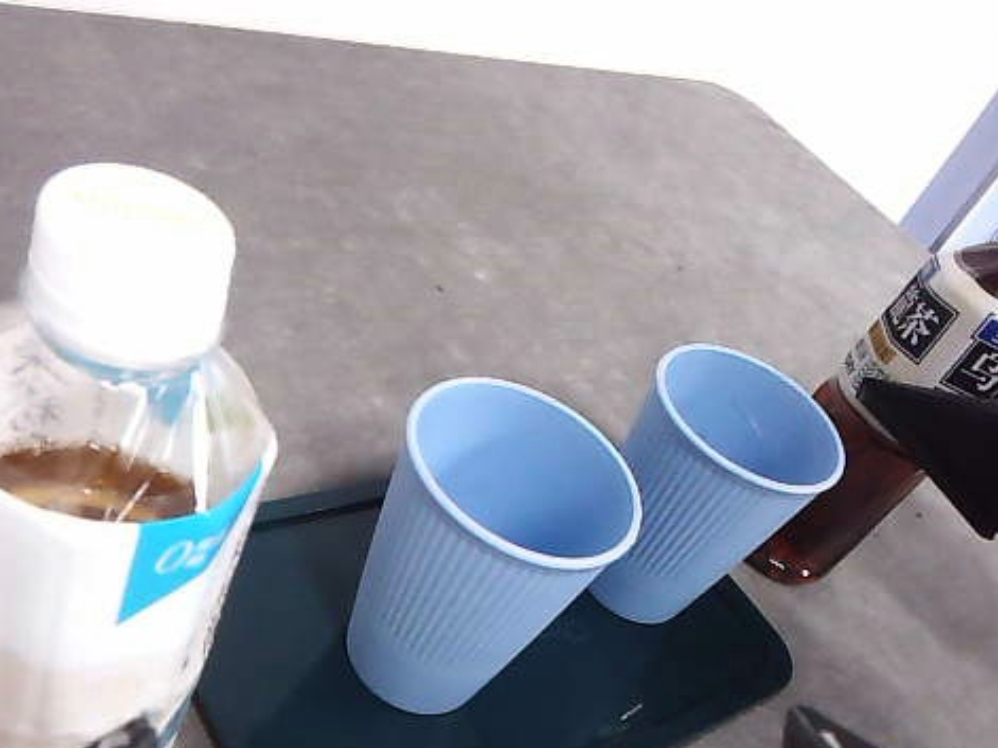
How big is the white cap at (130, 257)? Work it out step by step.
Physical span ≈ 3.3 cm
Opposite edges: (109, 365), (148, 170)
Span in the image = √((148 − 109)² + (365 − 170)²) = 199 px
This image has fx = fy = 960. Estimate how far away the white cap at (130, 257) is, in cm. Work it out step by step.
Distance = focal length × physical span / span in the image = 960 × 3.3 / 199 = 15.9 cm
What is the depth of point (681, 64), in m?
0.992
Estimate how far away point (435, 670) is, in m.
0.339
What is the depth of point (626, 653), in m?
0.426
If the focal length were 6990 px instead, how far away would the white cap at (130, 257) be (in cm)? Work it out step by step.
Distance = focal length × physical span / span in the image = 6990 × 3.3 / 199 = 115.9 cm
